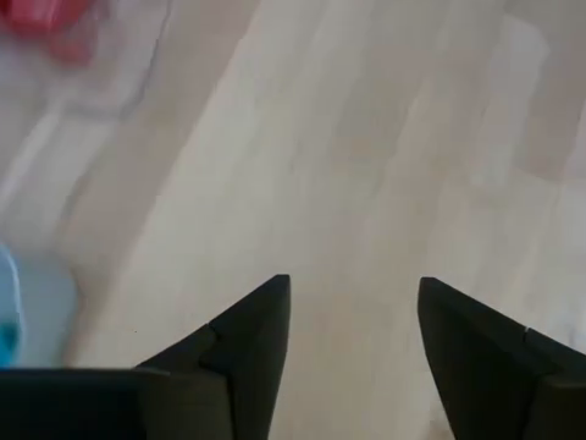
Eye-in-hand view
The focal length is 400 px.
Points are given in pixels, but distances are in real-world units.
Measured point to point, the point at (143, 37) and the point at (425, 254) are 10.3 inches apart.
Measured point to point, the point at (462, 419) and the point at (320, 98) are 10.3 inches apart.
Measured point to point, the point at (250, 159) and the point at (89, 128) are 4.4 inches apart.
In this image, the depth of the point at (320, 98) is roughly 11.9 inches.
